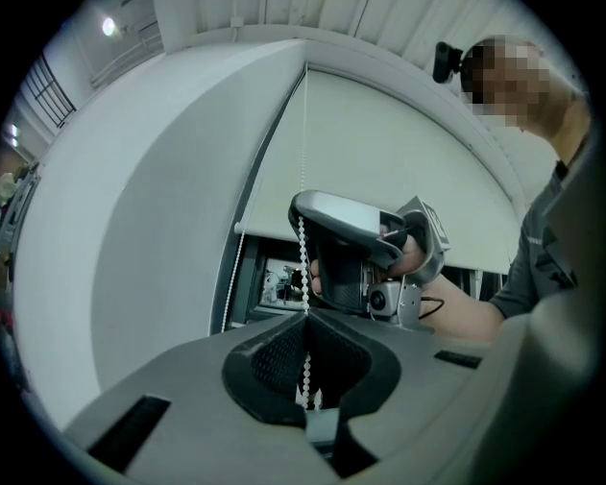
What's the 3D distance the spot at pixel 378,151 to the spot at pixel 278,165? [cm]
about 33.9 cm
Measure how far the spot at pixel 229,334 and the spot at pixel 289,237 are from each other. [cm]
about 23.0 cm
Can you tell how far the spot at pixel 242,198 is from the camera? [cm]
about 32.9 cm
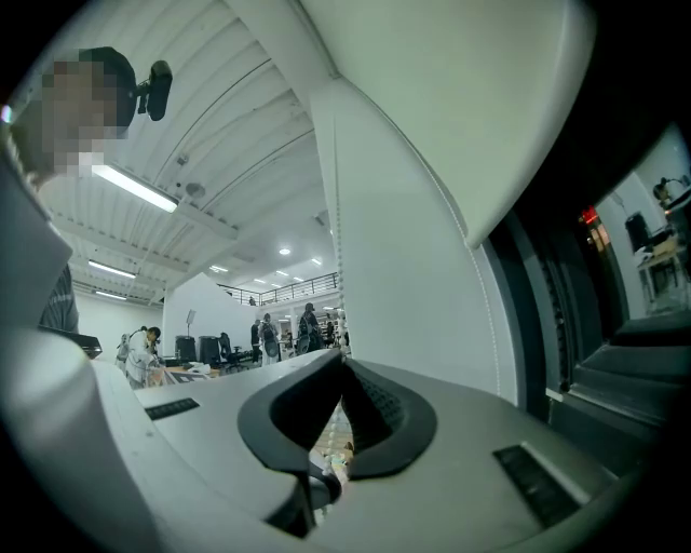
What's the 3D distance the spot at pixel 288,135 to the spot at pixel 441,231? [cm]
about 156.5 cm
Measure how far the spot at pixel 373,268 and the spot at pixel 343,223 are from each other. [cm]
about 11.0 cm
Can you tell how far the spot at pixel 343,223 is from the camera? [cm]
about 30.8 cm
